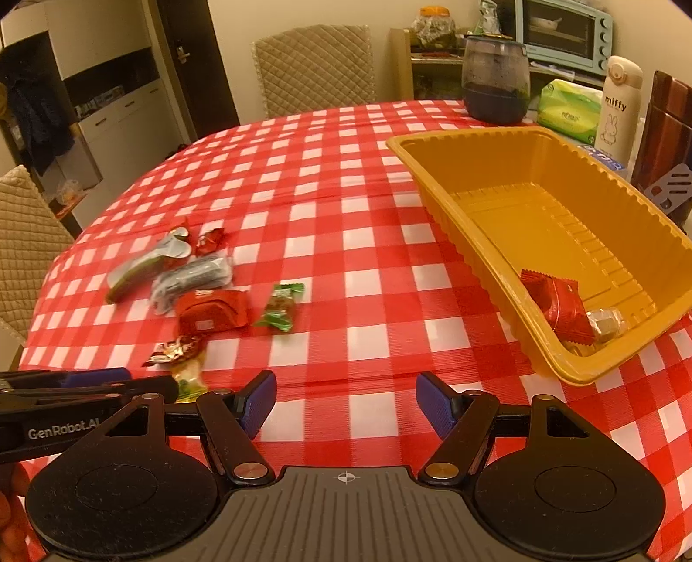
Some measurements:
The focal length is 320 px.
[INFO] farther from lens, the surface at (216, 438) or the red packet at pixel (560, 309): The red packet at pixel (560, 309).
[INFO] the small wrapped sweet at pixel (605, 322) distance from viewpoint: 0.181 metres.
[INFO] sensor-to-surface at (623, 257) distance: 0.226 metres.
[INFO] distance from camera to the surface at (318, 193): 0.359 metres.
